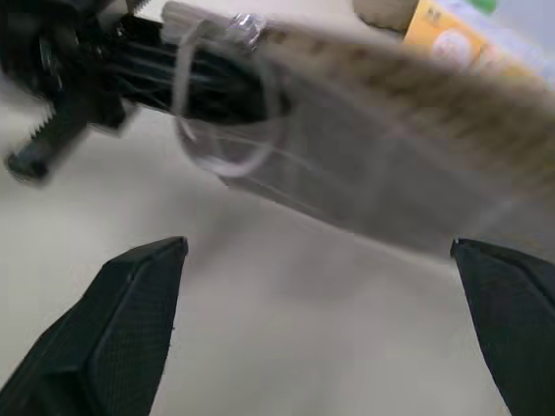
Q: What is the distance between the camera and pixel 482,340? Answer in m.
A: 0.086 m from the camera.
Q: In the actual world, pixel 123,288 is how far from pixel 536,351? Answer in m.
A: It's about 0.073 m.
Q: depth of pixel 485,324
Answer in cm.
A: Maybe 8.4 cm.
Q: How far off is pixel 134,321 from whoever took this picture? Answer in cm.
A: Looks like 6.8 cm.
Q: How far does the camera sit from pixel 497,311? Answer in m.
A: Around 0.079 m.
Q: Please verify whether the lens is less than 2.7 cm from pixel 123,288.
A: no
